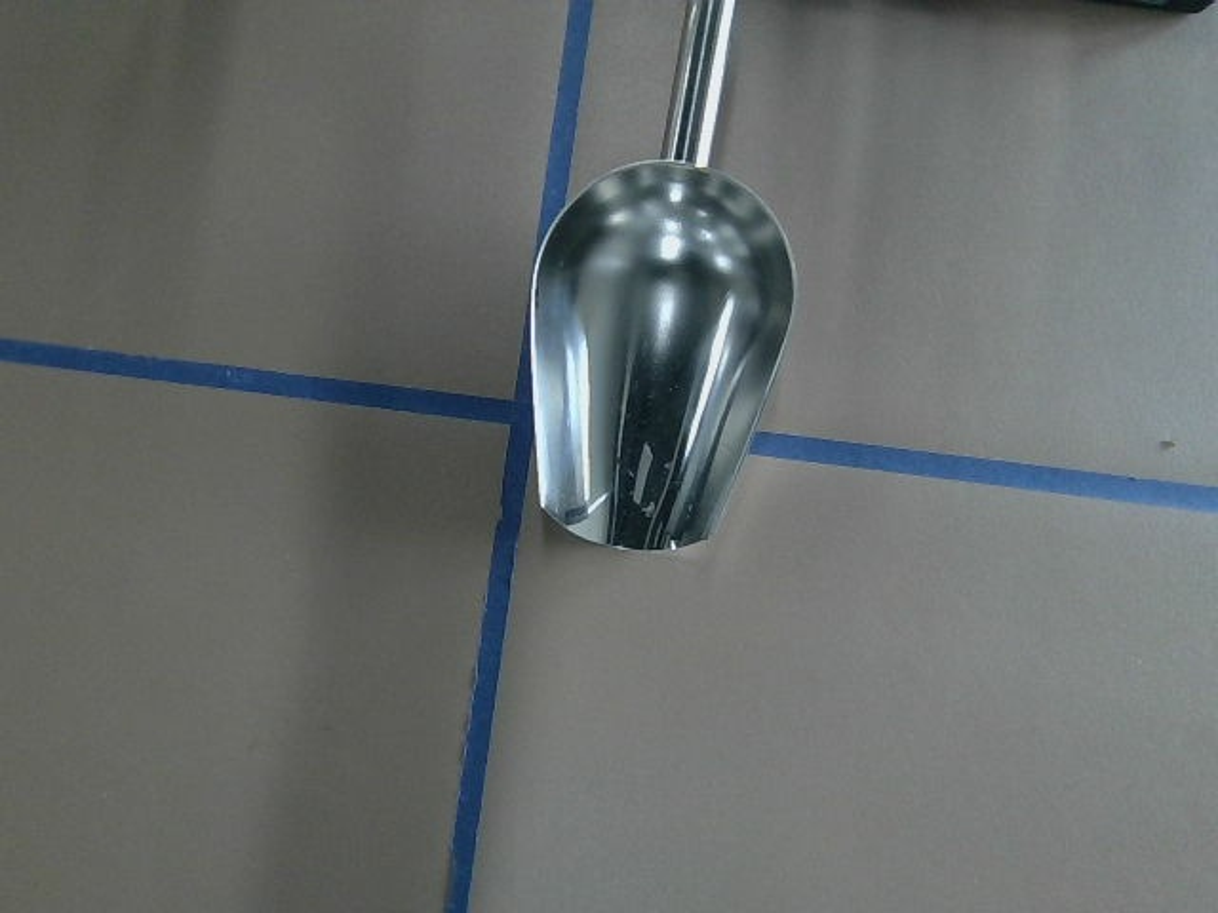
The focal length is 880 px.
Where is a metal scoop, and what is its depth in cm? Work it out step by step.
Position in the image: (659, 362)
Edge pixels: (533, 275), (792, 275)
Span in pixels = 792 - 533 = 259 px
Real span ≈ 9.5 cm
Depth = focal length × real span / span in pixels = 880 × 9.5 / 259 = 32.3 cm
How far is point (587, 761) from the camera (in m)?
0.35
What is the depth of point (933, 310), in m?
0.36
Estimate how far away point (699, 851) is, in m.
0.35
